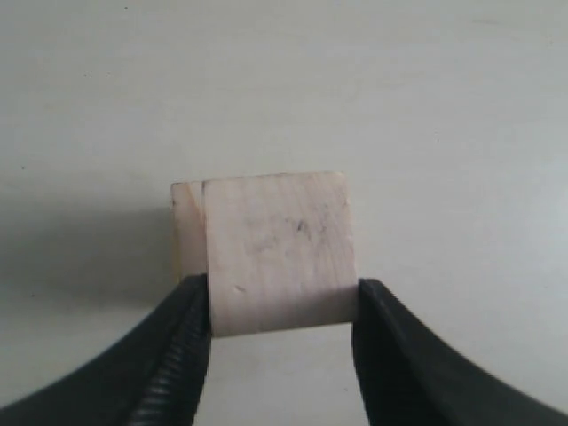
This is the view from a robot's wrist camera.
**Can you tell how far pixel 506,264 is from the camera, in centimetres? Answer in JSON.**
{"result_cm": 38.4}

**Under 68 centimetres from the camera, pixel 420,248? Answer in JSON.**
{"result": true}

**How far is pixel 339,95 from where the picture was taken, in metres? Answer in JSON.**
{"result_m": 0.393}

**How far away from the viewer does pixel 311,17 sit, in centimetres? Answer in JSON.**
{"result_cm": 40.5}

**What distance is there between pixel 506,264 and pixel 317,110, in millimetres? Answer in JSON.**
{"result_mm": 213}

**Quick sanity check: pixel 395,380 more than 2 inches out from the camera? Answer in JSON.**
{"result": true}

